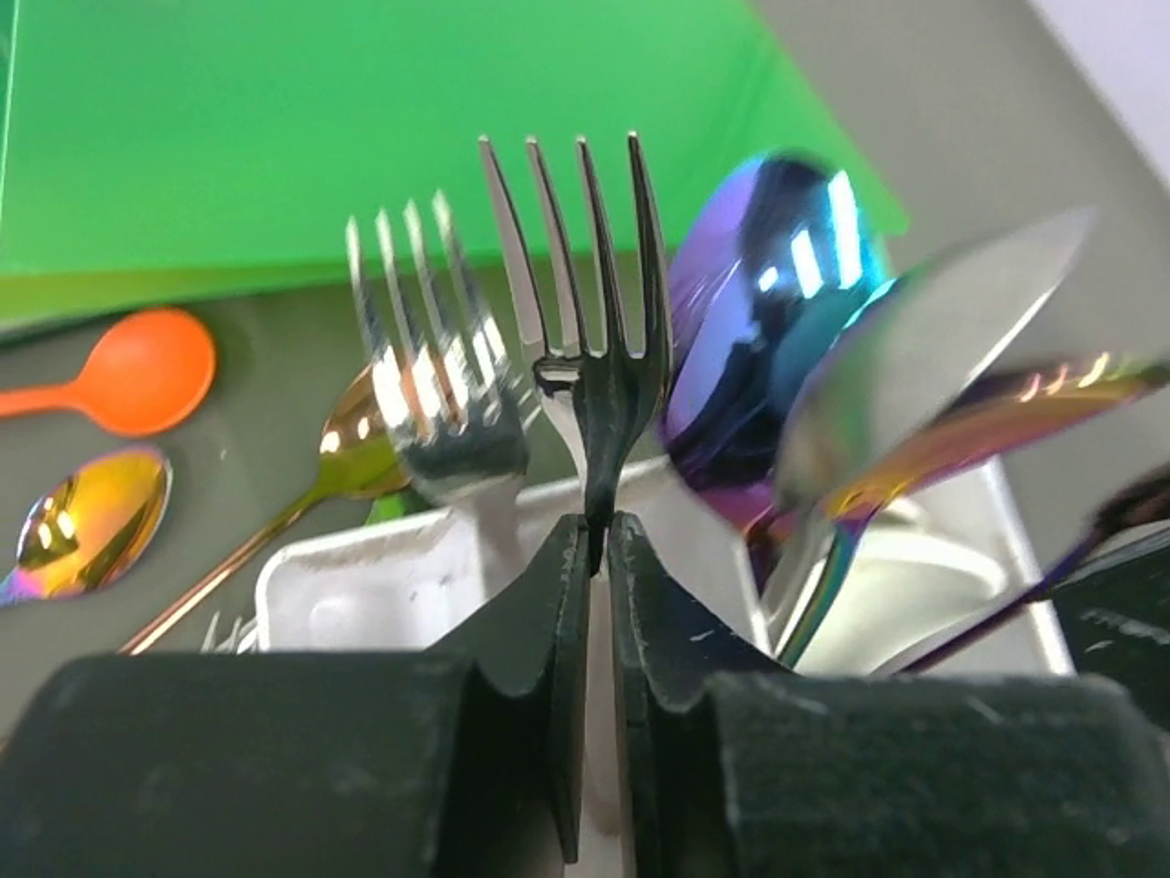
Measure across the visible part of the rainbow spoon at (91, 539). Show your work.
True size: about 3.1 cm
Edge pixels: (50, 492), (121, 575)
Size in pixels = sqrt((121 - 50)^2 + (575 - 492)^2) = 109 px
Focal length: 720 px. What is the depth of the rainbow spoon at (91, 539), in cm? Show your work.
Depth = focal length * true size / size in pixels = 720 * 3.1 / 109 = 20.5 cm
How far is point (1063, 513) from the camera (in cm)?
31.5
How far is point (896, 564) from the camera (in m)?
0.135
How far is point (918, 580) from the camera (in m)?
0.138
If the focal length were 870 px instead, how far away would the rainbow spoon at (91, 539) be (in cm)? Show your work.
Depth = focal length * true size / size in pixels = 870 * 3.1 / 109 = 24.7 cm
